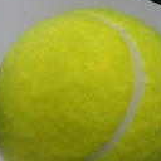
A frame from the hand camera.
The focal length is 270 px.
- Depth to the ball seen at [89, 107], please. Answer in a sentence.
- The camera is 7.5 centimetres from the ball seen at [89, 107].
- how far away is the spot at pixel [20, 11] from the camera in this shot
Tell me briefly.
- Close to 28.8 centimetres.
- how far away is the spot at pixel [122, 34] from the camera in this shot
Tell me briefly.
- Looks like 8.5 centimetres.
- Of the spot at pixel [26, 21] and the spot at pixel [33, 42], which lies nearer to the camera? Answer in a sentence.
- It looks like the spot at pixel [33, 42] is nearer.
